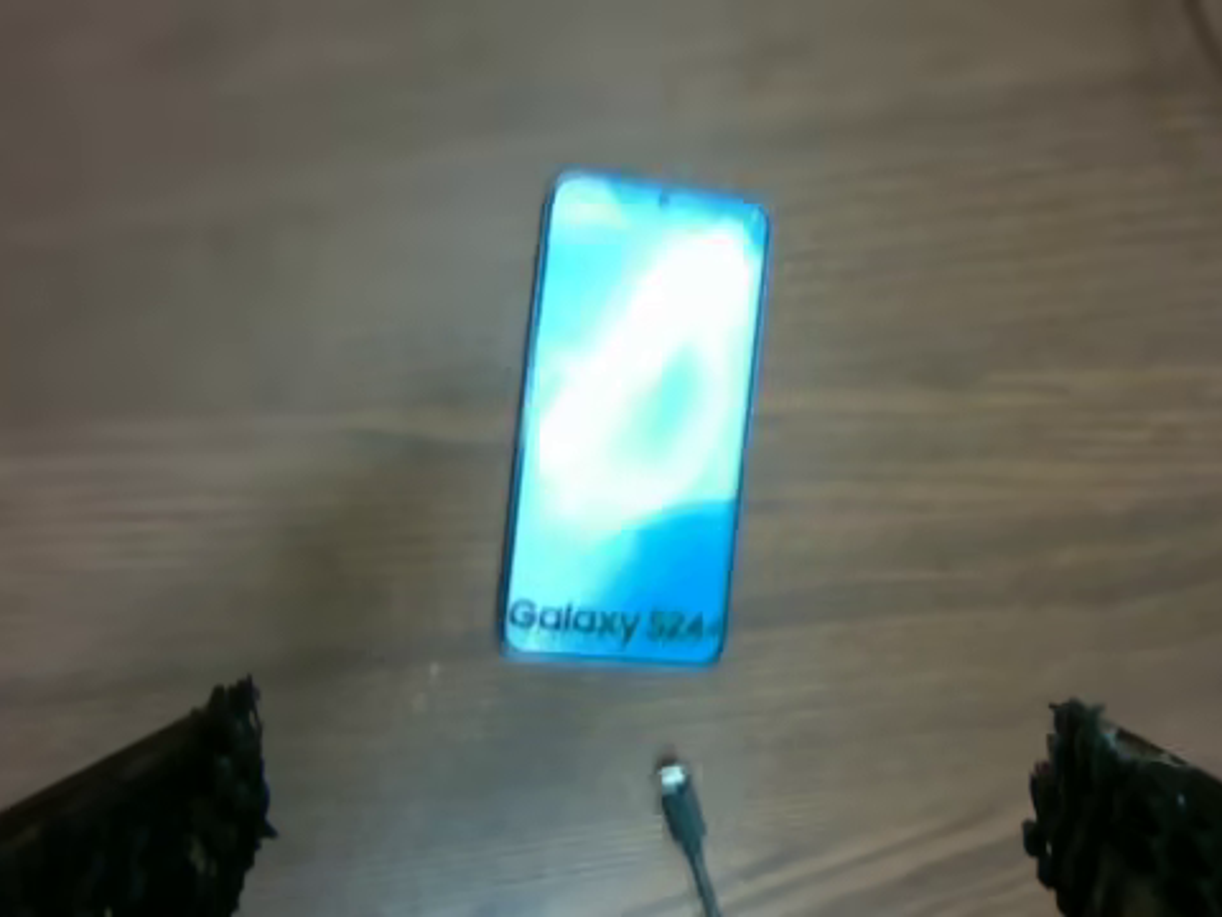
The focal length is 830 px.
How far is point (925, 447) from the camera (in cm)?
29.9
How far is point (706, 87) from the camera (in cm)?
27.7
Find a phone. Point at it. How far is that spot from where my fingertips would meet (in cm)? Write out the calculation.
Where the fingertips would meet: pixel (655, 754), depth ≈ 9.5 cm
Phone: pixel (653, 250), depth ≈ 26.9 cm
Ahead = object depth - fingertip depth = 26.9 - 9.5 = 17.4 cm
Right of the fingertips ≈ -0.3 cm
Down from the fingertips ≈ -10.2 cm
Straight-line distance = √(ahead² + right² + down²) = √(17.4² + (-0.3)² + (-10.2)²) = 20.2 cm
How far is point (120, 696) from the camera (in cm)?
24.6
